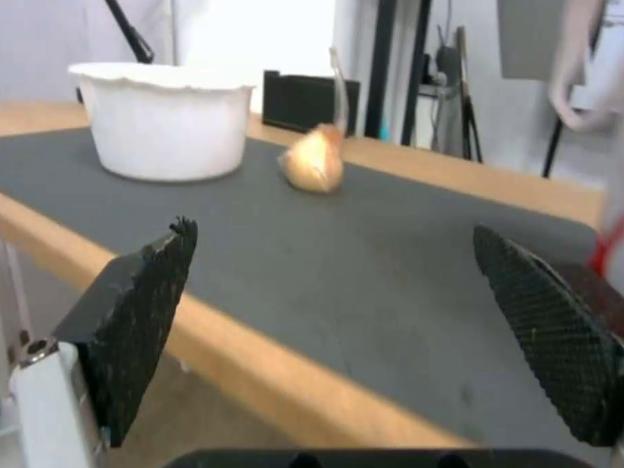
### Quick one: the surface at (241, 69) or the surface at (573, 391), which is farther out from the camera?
the surface at (241, 69)

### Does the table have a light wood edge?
Yes, it does.

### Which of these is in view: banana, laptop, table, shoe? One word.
Table

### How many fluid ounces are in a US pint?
A US pint is 16 US fluid ounces.

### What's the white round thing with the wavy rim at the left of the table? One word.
Bowl

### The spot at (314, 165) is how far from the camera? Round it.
43 cm

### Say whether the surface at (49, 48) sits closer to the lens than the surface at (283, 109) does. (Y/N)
N

